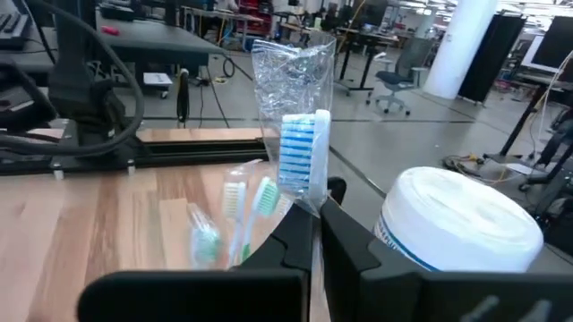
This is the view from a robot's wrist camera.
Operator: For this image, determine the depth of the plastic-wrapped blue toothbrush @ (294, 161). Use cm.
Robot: 9.8 centimeters.
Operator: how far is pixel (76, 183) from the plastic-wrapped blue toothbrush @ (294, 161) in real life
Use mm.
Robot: 513 millimeters.
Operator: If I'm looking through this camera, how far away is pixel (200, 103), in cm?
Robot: 324.6 centimeters.
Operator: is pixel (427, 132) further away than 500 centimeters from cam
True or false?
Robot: False.
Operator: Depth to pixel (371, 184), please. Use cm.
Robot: 244.5 centimeters.
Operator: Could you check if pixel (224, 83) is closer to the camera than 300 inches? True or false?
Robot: True.
